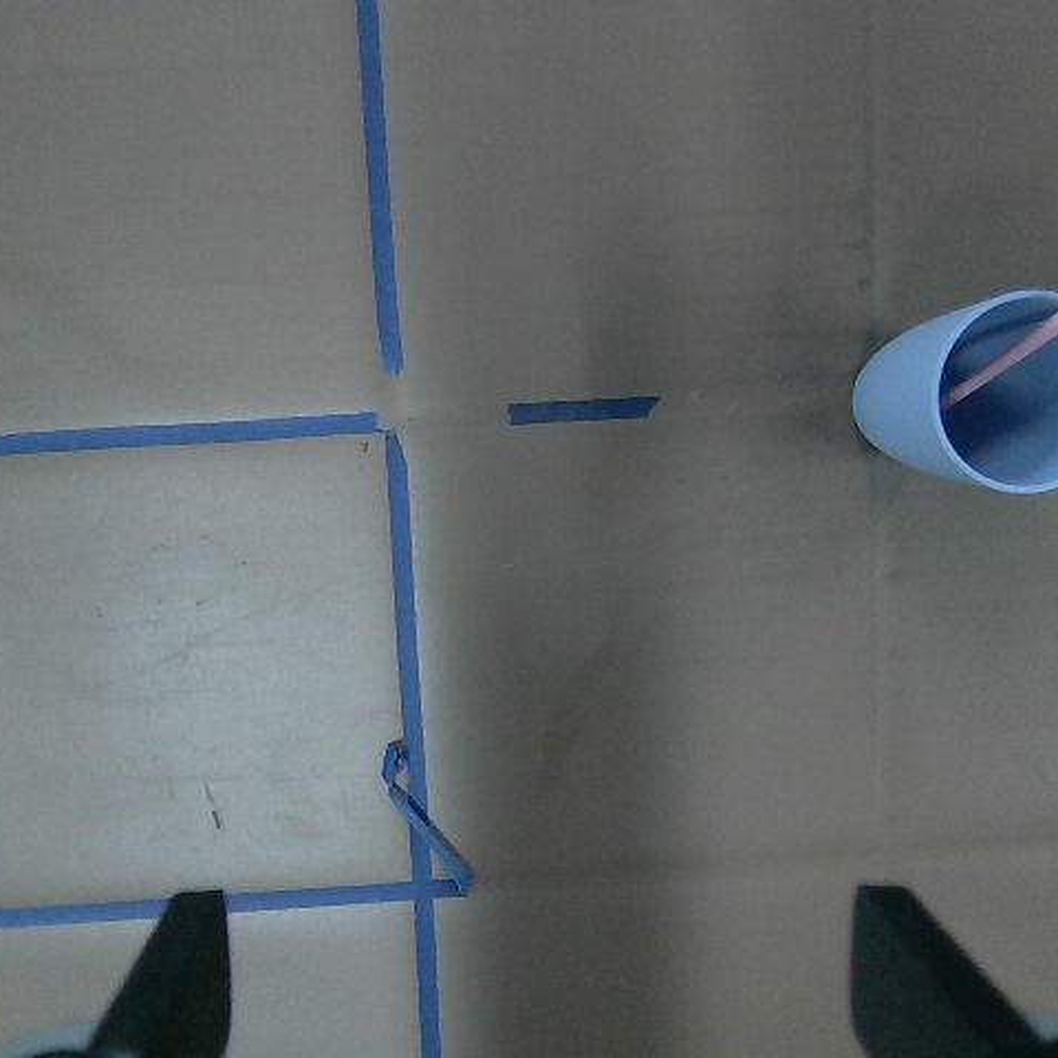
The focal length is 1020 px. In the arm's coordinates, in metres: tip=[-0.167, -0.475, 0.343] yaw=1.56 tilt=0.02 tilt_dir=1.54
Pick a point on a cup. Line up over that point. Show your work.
Cup: at (990, 393)
Spot straight below the gripper: (475, 574)
Error right in the picture ~ 0.241 m
Error up in the picture ~ 0.087 m
Picture right, in the arm's axes = (cos(yaw), sin(yaw)) = (cos(1.56), sin(1.56)) = (0.011, 1.000)
Picture up, in the arm's axes = (-sin(yaw), cos(yaw)) = (-1.000, 0.011)
Move = error right * picture right + error up * picture up = 0.241 * (0.011, 1.000) + 0.087 * (-1.000, 0.011) = (-0.084, 0.242) m
New position = tip + move = (-0.167, -0.475) + (-0.084, 0.242) = (-0.251, -0.233) m
Distance to move = sqrt((-0.084)**2 + 0.242**2) = 0.256 m
Lined up before moving (within 0.02 m)? 0.256 >= 0.02, so no
